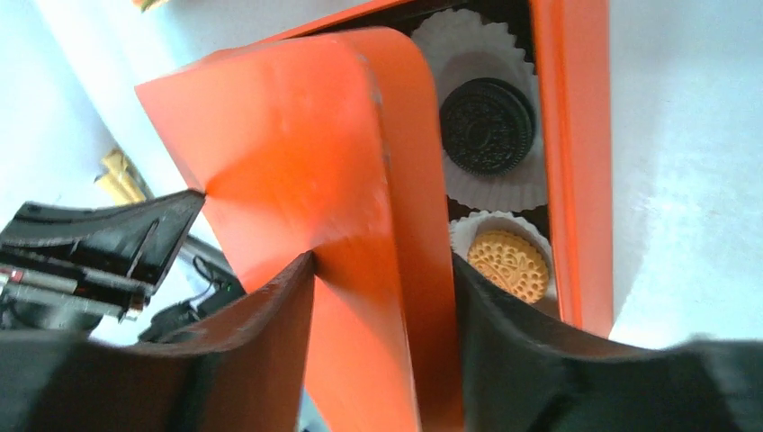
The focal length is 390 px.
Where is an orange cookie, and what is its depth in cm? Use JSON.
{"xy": [504, 256], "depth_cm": 22.1}
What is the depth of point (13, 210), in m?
0.623
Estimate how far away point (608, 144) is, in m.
0.155
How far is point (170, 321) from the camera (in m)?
0.544
